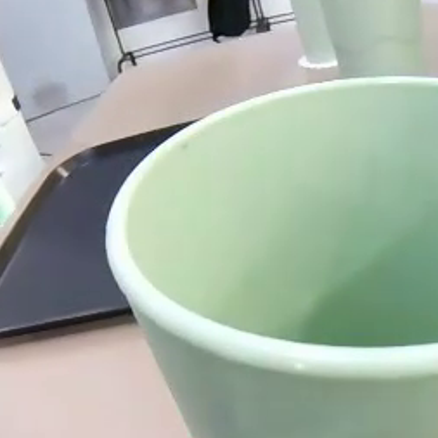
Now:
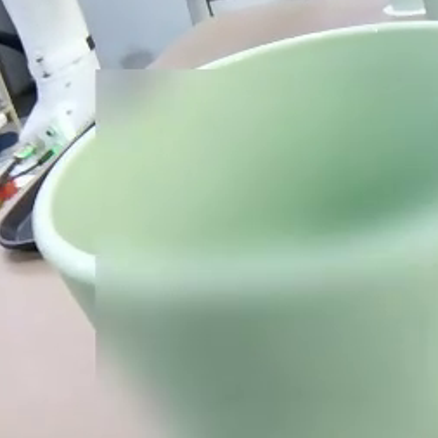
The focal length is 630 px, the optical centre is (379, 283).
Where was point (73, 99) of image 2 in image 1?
[3, 161]
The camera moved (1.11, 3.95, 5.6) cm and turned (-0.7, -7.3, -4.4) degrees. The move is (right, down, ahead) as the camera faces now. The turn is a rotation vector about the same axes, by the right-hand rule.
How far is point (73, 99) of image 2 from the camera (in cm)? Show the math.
In image 1: (3, 161)
Lens distortion: too large to triangulate
Depth by eye ≈ 87.6 cm
